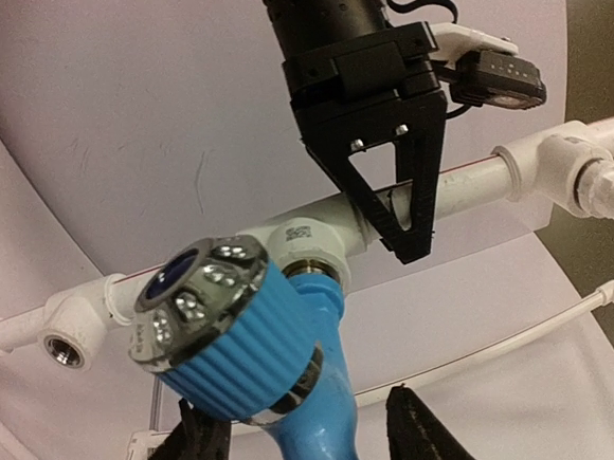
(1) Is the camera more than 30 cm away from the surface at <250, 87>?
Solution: Yes
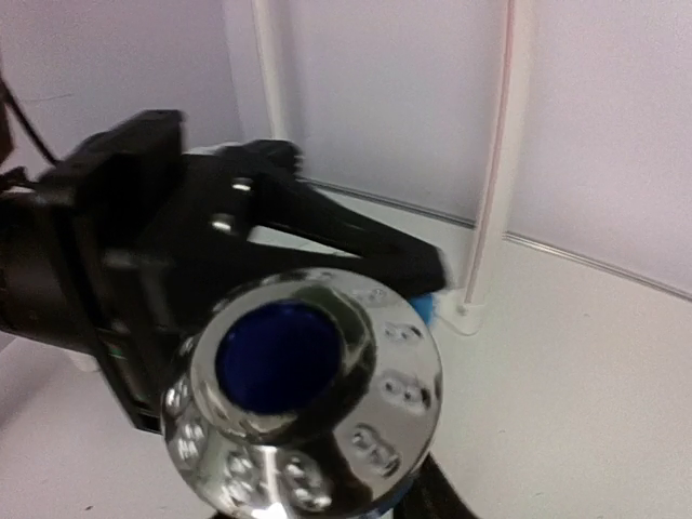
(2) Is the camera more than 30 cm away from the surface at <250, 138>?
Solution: Yes
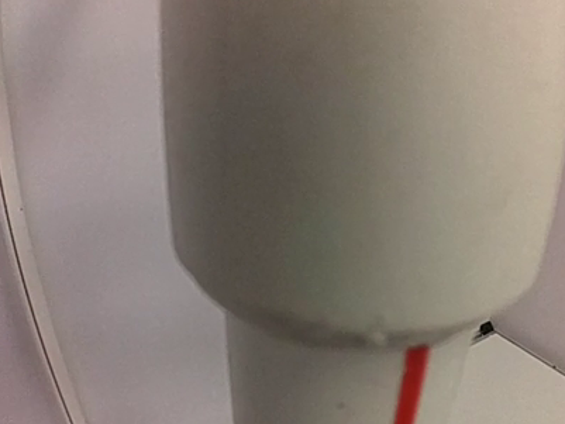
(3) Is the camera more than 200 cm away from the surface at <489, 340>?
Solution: No
